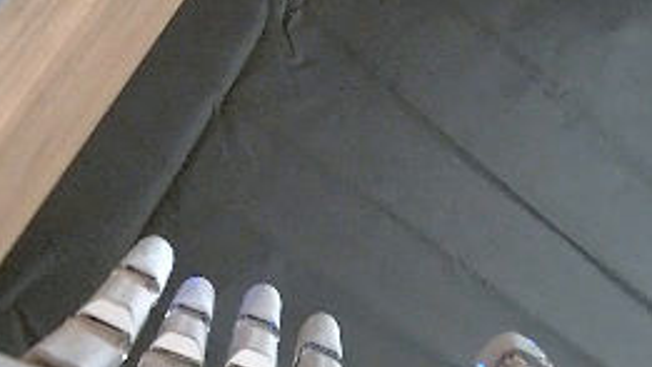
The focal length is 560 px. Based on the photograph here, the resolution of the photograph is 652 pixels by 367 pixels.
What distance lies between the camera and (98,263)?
0.526 m

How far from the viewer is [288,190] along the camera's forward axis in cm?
57.0

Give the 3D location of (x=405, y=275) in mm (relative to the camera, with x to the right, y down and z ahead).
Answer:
(82, 92, 582)

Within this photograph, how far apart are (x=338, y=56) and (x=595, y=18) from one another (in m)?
0.275

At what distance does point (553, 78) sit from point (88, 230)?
494 mm

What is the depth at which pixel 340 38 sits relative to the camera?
59.7 cm

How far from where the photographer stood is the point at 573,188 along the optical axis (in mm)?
622

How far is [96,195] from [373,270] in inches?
11.13

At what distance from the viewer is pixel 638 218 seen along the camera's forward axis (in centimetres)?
63.0

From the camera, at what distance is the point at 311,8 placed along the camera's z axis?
1.952 feet

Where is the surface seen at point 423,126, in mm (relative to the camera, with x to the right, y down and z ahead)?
(97, -48, 603)

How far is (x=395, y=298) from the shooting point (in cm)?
57.7

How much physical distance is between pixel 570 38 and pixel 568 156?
0.111 m

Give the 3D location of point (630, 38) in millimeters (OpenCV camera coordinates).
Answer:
(316, -131, 650)

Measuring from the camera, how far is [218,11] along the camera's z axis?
57.6cm

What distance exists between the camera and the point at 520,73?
62.6 cm

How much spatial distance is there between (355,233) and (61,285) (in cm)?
29.5

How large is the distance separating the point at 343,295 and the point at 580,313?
26.0 centimetres
